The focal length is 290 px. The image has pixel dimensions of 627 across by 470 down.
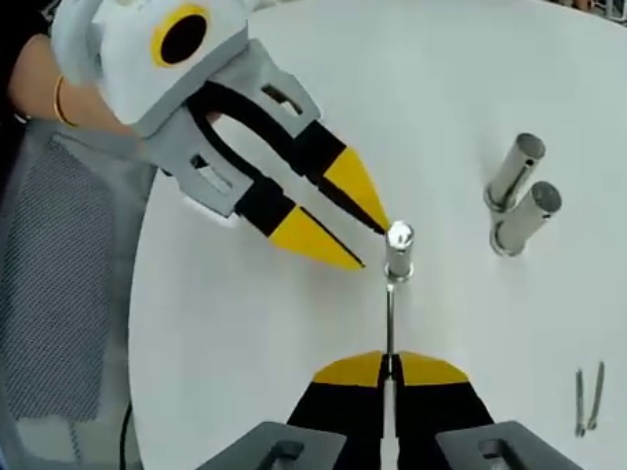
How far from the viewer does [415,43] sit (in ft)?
0.897

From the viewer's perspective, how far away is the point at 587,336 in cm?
12.7

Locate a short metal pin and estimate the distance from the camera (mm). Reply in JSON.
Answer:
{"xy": [398, 248], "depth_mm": 128}

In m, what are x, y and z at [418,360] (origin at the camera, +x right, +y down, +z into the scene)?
(0.037, 0.047, 0.097)

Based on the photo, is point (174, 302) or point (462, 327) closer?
point (462, 327)

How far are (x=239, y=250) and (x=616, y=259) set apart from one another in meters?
0.303

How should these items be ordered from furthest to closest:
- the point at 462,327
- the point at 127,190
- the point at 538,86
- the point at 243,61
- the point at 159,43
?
1. the point at 127,190
2. the point at 538,86
3. the point at 462,327
4. the point at 243,61
5. the point at 159,43

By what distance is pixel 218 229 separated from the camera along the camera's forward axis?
0.234 meters

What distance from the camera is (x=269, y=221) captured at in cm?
13.6

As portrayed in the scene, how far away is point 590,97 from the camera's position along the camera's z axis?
7.53 inches

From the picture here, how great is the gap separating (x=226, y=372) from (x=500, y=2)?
24.00 inches

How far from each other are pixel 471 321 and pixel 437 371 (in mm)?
95

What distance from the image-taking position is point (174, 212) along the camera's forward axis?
256mm

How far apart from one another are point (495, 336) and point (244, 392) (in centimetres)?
17.2

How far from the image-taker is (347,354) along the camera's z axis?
0.174 metres

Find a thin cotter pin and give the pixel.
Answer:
[392,308]

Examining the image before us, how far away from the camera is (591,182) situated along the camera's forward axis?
0.163m

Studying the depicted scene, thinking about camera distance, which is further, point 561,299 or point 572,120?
point 572,120

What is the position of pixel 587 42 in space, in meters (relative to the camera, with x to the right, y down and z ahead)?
(0.408, -0.311, 0.224)
